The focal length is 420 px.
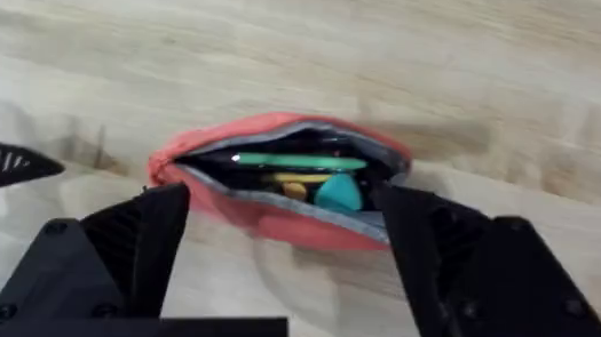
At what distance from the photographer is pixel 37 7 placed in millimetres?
422

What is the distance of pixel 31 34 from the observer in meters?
0.42

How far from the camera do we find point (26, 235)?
16.65 inches

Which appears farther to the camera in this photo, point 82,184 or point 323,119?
point 82,184

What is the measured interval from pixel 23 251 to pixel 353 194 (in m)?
0.34

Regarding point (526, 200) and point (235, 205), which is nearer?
point (235, 205)

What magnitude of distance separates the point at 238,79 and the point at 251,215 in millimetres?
151

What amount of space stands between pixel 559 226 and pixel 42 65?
534mm

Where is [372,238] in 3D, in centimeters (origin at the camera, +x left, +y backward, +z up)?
(-5.5, -32.7, -5.4)

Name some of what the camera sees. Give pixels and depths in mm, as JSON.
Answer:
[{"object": "bag", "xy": [277, 184], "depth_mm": 381}]

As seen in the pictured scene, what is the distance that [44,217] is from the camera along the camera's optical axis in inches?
16.61

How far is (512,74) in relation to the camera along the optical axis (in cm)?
40.4

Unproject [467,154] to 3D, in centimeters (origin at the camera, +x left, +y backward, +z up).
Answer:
(-15.8, -40.6, 1.3)

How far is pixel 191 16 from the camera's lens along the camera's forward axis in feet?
1.36

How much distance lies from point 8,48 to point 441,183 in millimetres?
461

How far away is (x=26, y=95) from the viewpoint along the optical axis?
1.386ft

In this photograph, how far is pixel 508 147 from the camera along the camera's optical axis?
404mm
